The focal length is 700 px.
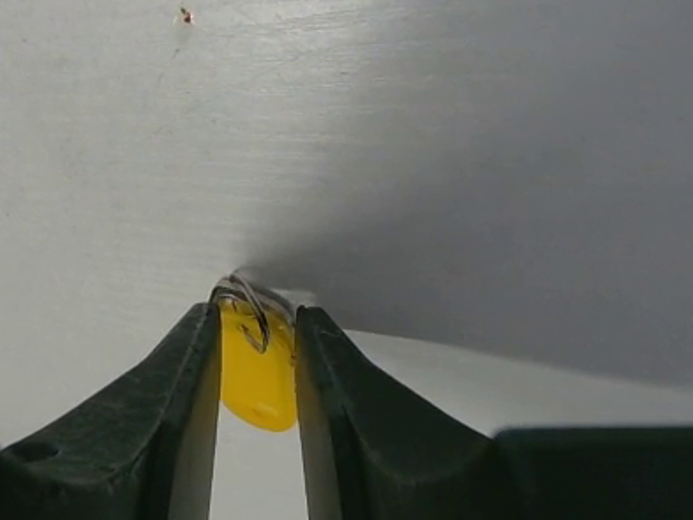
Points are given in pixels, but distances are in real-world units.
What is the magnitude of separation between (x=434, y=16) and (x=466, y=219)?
0.122ft

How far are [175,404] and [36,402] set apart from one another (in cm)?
19.5

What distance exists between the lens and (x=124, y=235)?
6.38 inches

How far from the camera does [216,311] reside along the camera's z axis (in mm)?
136

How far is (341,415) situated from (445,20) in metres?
0.057

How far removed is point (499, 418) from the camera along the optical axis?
159 millimetres

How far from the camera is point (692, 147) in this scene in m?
0.101

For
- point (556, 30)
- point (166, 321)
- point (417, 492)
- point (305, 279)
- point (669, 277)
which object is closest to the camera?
point (417, 492)

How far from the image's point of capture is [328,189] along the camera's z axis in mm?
130

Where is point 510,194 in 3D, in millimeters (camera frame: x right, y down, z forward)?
(27, -11, 117)

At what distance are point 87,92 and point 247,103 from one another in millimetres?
37

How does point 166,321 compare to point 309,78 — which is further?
point 166,321

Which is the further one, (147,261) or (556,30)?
(147,261)

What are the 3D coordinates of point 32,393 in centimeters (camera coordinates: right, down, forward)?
(-11.6, 5.0, 24.8)

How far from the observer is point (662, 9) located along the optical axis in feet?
0.296

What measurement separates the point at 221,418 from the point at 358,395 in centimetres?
12.3

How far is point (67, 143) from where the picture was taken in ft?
0.482

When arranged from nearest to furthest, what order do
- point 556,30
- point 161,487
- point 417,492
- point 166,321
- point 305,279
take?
1. point 417,492
2. point 161,487
3. point 556,30
4. point 305,279
5. point 166,321

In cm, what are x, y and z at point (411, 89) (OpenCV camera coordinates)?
(1.0, -2.7, 10.9)

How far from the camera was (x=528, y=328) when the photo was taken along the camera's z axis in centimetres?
13.6

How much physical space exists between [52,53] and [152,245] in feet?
0.164

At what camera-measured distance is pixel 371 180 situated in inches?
4.92

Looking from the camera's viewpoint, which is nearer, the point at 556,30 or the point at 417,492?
the point at 417,492
